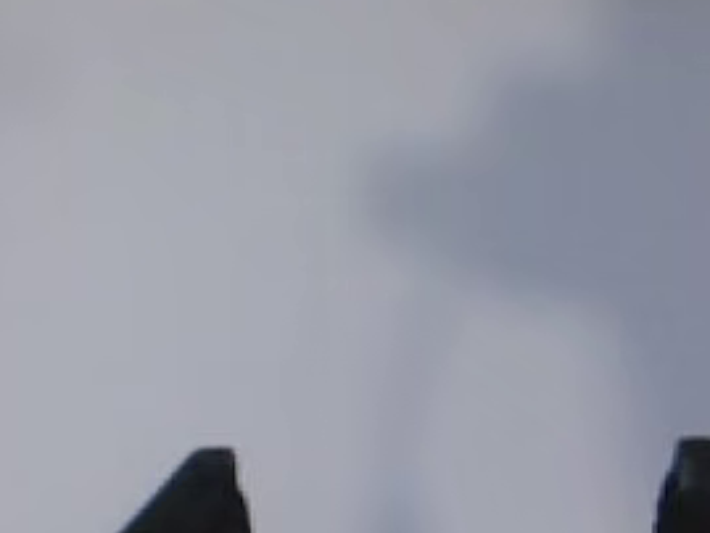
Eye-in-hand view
<question>What distance separates the surface at (658, 127) from the camera, in millimetres?</question>
<answer>It's about 389 millimetres away.</answer>
<question>I need the actual distance from the surface at (497, 83) to the surface at (460, 439), not the on-screen one. Give it in millimetres.</question>
<answer>That's roughly 111 millimetres.</answer>
<question>What depth does the camera see the surface at (325, 259) at, in millimetres?</question>
<answer>The camera is 403 millimetres from the surface at (325, 259).</answer>
